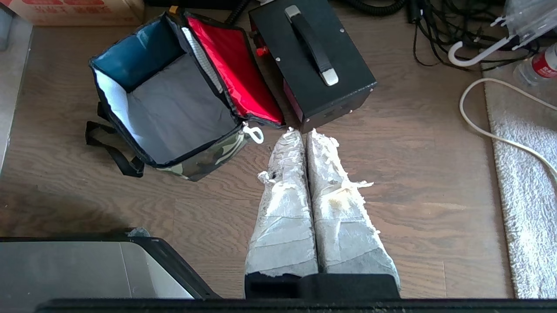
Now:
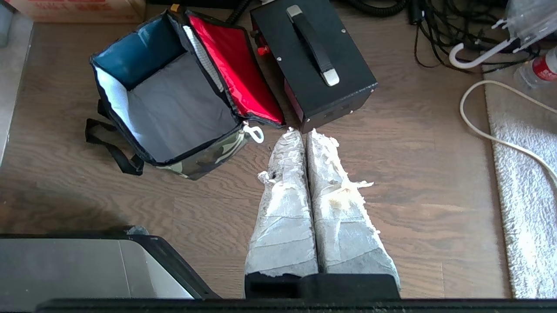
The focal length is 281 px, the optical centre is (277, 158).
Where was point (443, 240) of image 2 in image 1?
[444, 239]
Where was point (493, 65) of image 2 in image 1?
[493, 63]
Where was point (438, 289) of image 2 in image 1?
[440, 287]
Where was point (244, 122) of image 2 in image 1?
[244, 123]
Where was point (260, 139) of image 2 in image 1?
[260, 139]
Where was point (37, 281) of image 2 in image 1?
[38, 284]
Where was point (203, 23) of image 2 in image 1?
[201, 25]
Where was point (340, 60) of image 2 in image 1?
[338, 60]
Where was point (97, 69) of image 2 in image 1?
[97, 72]
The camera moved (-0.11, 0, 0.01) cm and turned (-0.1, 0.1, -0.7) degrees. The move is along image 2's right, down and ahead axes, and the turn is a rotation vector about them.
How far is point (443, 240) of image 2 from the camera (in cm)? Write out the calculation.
Same point in image 1: (444, 239)
Lens distortion: small
Without the rotation = (444, 239) rotated by (0.1, -0.1, 0.7) degrees = (442, 240)
Disparity in x = 442 - 443 = -1 px, too small to triangulate
Depth by eye ≈ 64.2 cm
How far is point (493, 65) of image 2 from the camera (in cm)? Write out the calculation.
Same point in image 1: (493, 63)
Lens distortion: small
Without the rotation = (493, 63) rotated by (0.1, -0.1, 0.7) degrees = (493, 65)
Disparity in x = 493 - 493 = 0 px, too small to triangulate
Depth by eye ≈ 71.0 cm
